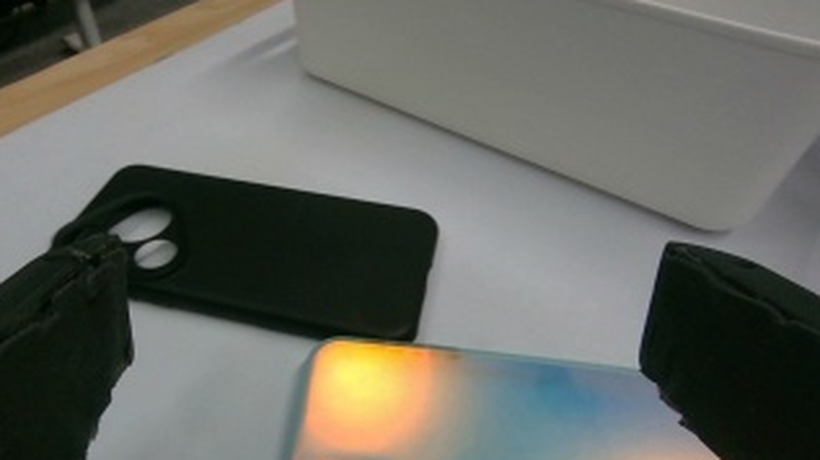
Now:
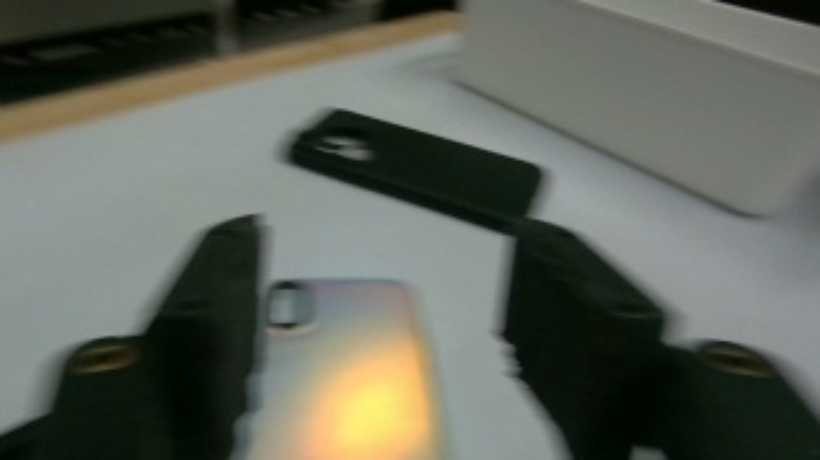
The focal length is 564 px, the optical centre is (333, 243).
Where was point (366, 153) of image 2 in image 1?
[160, 250]
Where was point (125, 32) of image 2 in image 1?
out of view
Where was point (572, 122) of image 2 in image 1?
[463, 121]
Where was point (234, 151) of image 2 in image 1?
out of view
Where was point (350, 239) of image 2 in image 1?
[140, 428]
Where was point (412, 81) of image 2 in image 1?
[248, 84]
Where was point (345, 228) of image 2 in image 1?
[133, 406]
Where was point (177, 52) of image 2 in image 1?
[34, 31]
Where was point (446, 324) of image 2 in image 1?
out of view
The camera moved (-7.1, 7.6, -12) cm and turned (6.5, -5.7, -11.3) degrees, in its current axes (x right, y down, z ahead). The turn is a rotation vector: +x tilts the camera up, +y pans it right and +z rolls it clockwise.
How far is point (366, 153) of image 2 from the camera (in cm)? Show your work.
Match in image 1: (160, 250)
Lens distortion: small
Without the rotation = (160, 250) rotated by (-6.5, 5.7, 11.3) degrees = (215, 285)
Shift in x = 215 - 366 = -151 px
Pixels from centre = 215 - 333 = -118 px
Depth = (focal length * move right - pixels from centre * move ahead) / shift = (564 * (-7.1) - (-118) * (-12)) / (-151) = (-4004.4 - 1416) / (-151) = -5420.4 / (-151) = 35.9 cm
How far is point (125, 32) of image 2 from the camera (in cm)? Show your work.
Match in image 1: out of view, so can't triangulate
Depth by eye ~ 212.1 cm
